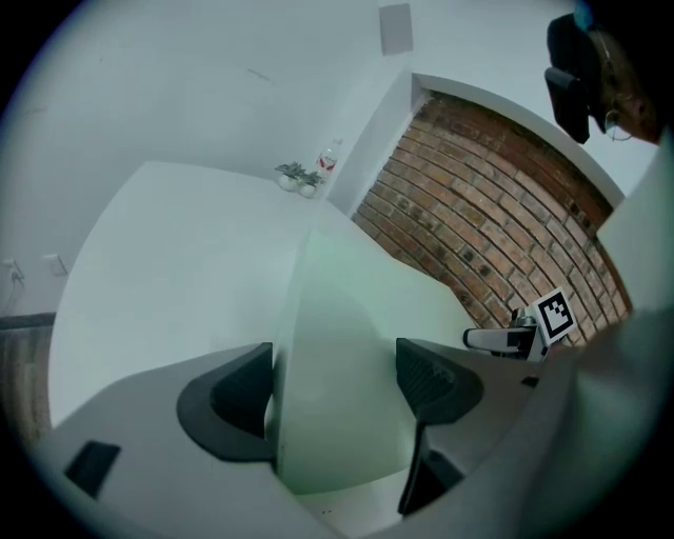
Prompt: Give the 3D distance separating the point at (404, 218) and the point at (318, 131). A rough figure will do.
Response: 0.50 m

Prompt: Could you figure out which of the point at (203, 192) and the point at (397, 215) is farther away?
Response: The point at (397, 215)

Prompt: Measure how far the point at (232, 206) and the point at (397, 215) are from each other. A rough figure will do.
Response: 0.61 m

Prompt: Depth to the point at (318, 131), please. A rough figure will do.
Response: 0.51 m

